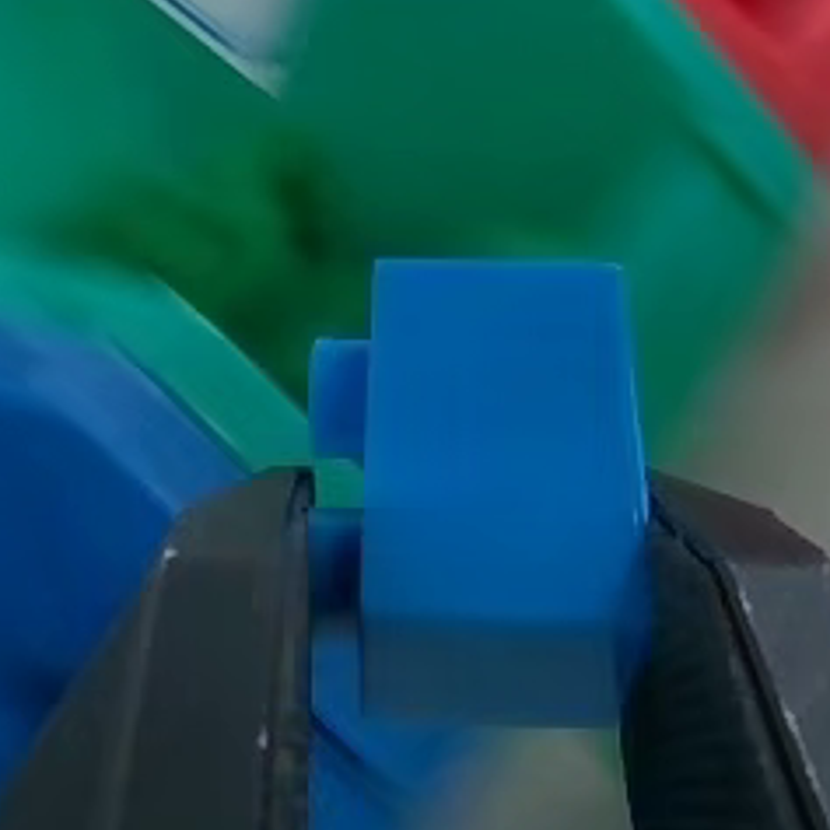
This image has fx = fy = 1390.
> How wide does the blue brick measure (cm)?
1.8 cm
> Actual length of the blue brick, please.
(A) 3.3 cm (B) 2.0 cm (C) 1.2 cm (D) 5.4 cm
(A) 3.3 cm
